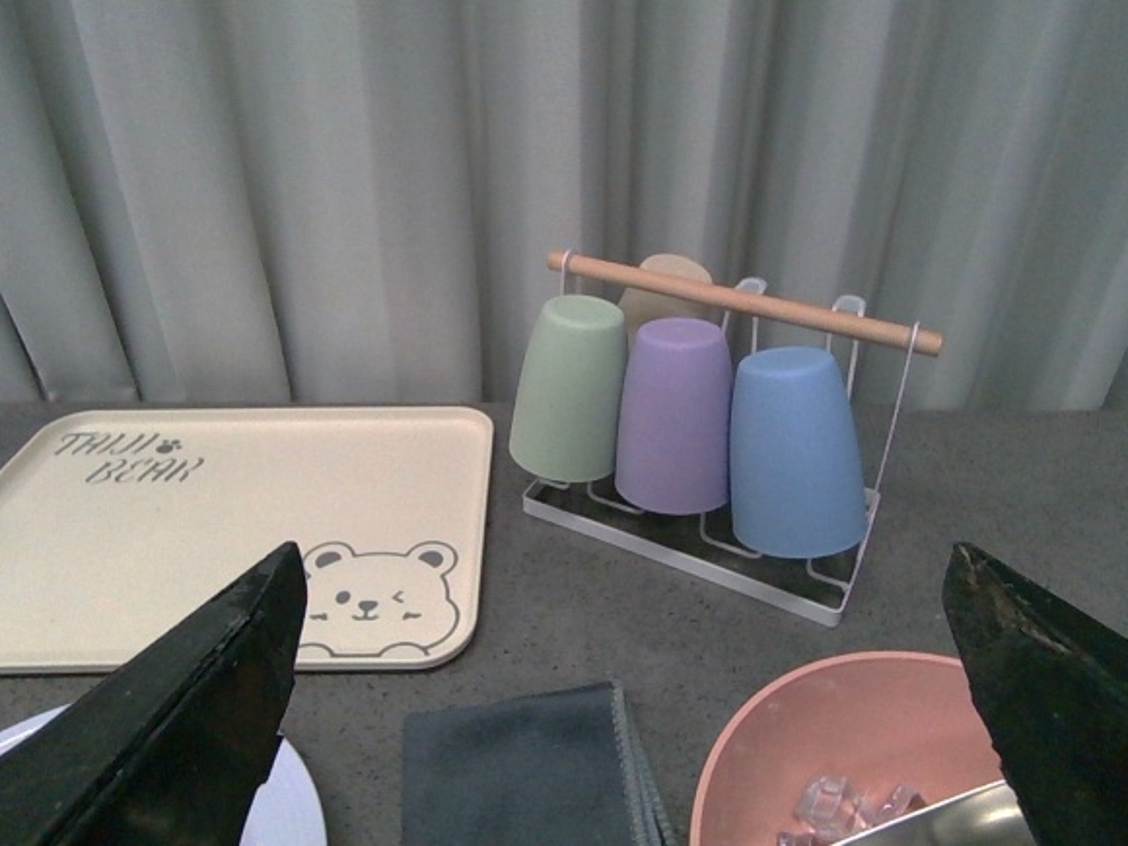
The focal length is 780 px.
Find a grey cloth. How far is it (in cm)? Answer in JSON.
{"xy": [543, 769], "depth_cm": 37.9}
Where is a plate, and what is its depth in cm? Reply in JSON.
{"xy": [284, 817], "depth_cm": 34.3}
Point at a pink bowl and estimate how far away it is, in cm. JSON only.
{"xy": [885, 720], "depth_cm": 34.0}
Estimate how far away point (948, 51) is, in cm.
59.2
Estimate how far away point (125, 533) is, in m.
0.553
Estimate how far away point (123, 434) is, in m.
0.662
